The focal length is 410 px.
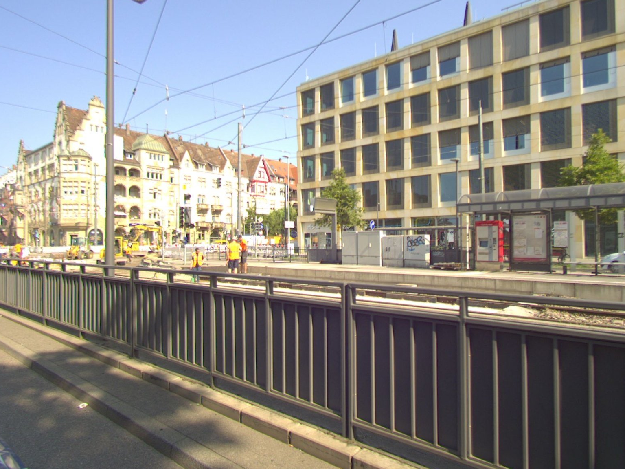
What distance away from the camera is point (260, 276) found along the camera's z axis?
18.7 meters

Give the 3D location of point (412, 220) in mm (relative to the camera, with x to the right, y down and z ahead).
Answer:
(9448, -1250, 38368)

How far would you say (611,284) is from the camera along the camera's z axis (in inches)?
407

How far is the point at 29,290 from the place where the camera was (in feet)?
21.9

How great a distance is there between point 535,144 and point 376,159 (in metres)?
14.3

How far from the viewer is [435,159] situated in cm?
3664

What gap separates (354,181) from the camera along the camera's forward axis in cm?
4222

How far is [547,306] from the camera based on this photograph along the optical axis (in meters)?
9.12

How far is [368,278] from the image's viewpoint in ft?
49.1

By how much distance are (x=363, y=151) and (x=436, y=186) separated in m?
8.85

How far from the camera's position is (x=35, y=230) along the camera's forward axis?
248 feet

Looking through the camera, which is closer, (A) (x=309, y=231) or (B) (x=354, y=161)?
(B) (x=354, y=161)

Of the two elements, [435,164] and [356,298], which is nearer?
[356,298]

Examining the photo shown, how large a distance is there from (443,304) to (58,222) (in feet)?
231

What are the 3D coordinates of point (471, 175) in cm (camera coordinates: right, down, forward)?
(1361, -485, 3478)

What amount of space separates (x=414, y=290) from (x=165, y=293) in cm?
749

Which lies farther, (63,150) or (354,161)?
(63,150)

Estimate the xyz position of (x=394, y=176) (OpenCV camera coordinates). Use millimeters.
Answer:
(7896, -5468, 39225)

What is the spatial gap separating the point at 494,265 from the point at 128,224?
66.8m

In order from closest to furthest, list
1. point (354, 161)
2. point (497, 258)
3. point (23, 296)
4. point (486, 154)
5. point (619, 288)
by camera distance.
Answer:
point (23, 296), point (619, 288), point (497, 258), point (486, 154), point (354, 161)

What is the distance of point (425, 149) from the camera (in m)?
37.6

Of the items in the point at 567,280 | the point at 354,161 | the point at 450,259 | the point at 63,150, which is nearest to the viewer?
the point at 567,280

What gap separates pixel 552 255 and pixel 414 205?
77.0 feet
